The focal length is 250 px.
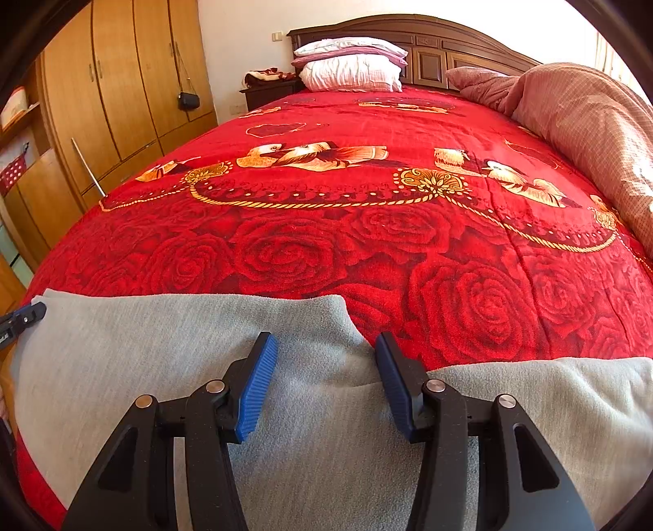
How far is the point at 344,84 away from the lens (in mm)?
1020

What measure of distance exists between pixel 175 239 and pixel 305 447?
0.186 m

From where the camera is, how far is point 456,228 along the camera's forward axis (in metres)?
0.169

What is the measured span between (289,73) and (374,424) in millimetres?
2068

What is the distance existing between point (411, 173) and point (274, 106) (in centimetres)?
87.5

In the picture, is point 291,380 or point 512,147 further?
point 512,147

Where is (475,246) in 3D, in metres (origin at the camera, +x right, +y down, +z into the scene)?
(0.104, -0.019, 0.154)

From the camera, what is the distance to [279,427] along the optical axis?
0.083m

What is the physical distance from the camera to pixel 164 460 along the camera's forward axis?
0.154ft

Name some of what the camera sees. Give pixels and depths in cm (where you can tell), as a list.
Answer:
- pink quilt (579,122)
- pants (143,346): 10.9 cm
- bedspread (326,245): 16.3 cm

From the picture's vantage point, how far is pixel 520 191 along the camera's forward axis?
0.213 m

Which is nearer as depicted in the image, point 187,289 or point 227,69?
point 187,289

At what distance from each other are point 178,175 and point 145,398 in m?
0.360

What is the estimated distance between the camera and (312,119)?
20.43 inches

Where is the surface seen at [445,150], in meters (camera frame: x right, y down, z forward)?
(0.162, -0.168, 0.285)

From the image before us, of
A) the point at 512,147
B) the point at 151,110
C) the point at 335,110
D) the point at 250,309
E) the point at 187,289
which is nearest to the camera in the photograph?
the point at 250,309

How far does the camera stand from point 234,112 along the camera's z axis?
6.266ft

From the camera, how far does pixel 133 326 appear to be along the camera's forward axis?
0.384ft
